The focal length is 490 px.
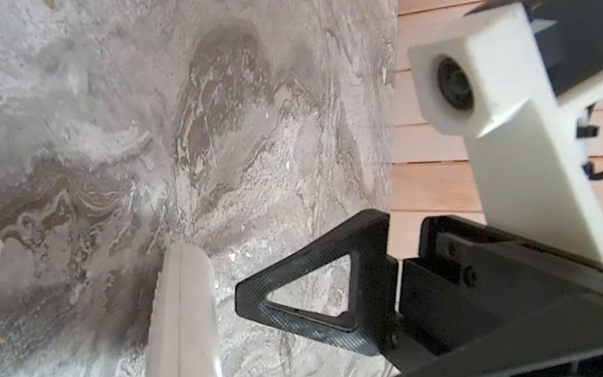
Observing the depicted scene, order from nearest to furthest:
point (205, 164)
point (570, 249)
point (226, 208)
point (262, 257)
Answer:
point (570, 249), point (205, 164), point (226, 208), point (262, 257)

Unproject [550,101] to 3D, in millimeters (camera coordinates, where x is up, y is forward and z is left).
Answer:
(22, 173, -70)

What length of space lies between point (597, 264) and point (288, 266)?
108 mm

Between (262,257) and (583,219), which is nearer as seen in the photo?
(583,219)

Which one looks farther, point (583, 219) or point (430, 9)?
point (430, 9)

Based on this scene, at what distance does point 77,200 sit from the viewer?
0.525 feet

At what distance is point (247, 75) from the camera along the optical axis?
0.944 ft

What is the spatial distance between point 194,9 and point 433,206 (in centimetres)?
59.6

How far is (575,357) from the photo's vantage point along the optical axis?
13.7 centimetres

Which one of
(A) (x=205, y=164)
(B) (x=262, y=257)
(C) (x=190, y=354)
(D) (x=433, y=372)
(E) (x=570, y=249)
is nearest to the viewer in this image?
(C) (x=190, y=354)

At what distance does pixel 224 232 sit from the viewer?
26.3 centimetres

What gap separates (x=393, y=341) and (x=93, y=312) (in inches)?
5.72

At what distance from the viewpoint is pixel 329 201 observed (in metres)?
0.444

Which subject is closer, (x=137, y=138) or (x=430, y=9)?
(x=137, y=138)

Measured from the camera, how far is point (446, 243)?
226 millimetres

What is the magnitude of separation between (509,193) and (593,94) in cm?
3.8

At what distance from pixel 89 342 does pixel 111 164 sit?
6.4 cm

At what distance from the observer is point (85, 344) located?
0.533 feet

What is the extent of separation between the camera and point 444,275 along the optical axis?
22.6 centimetres

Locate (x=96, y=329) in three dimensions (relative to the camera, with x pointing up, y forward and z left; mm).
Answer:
(-50, 168, 78)

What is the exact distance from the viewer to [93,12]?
17.0 centimetres

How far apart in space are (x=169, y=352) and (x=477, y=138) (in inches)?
5.40

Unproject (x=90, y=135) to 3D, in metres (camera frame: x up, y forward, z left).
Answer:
(0.018, 0.167, 0.076)
